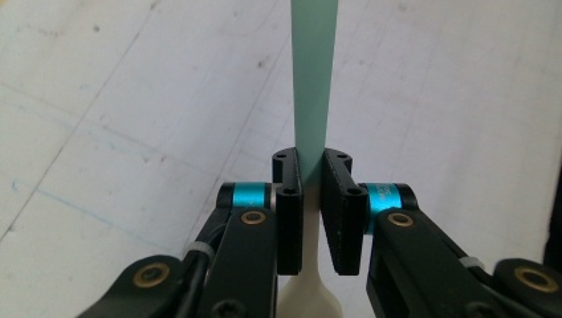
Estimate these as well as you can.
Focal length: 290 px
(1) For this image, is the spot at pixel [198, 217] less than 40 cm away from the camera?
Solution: yes
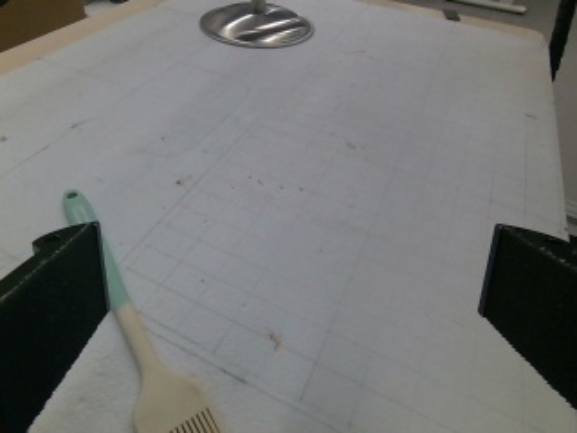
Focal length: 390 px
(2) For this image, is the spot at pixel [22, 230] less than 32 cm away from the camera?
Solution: yes
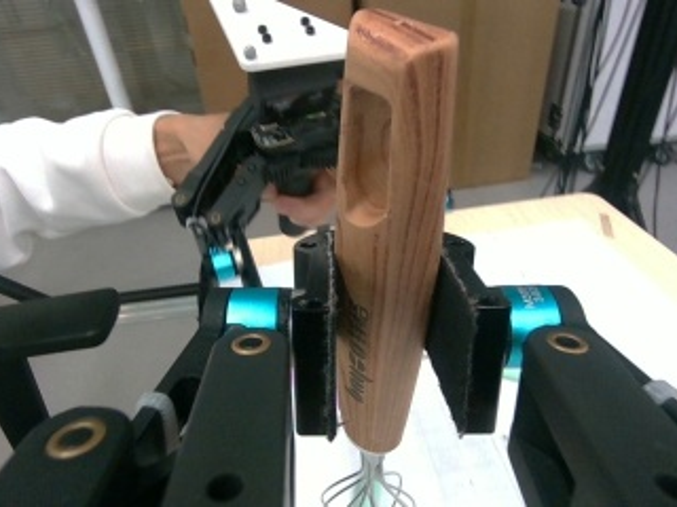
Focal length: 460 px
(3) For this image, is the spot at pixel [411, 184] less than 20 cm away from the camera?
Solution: yes
